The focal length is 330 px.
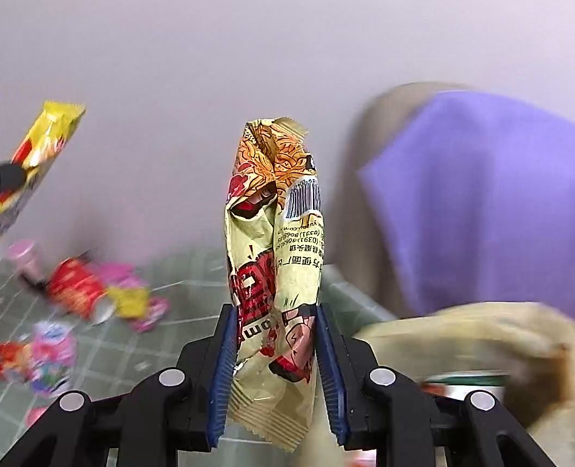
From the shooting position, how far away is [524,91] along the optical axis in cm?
33.9

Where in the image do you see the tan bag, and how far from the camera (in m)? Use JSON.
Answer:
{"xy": [463, 327], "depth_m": 0.261}

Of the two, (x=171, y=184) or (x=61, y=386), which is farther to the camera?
(x=171, y=184)

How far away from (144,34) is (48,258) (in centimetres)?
39.4

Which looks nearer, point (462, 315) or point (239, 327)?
point (239, 327)

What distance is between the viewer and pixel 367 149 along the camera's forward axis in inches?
14.15

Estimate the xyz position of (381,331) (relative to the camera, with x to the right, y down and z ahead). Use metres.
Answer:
(0.078, 0.081, 0.260)

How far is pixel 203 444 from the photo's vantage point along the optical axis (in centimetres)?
6.4

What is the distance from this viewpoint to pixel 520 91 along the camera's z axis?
34.0 centimetres

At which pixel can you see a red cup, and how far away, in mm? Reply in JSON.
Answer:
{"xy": [79, 295], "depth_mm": 360}

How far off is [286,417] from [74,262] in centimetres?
38.8

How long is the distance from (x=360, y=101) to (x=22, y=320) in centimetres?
53.2

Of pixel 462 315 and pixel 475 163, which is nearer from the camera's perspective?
pixel 462 315

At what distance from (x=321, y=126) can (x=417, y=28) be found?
170 mm

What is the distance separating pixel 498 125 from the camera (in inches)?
11.65

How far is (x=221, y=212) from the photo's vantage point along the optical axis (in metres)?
0.43

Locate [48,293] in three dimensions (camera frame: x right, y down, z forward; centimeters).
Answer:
(-33.2, 8.4, 37.3)

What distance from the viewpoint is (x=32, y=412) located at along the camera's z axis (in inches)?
9.52

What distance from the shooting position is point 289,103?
0.36m
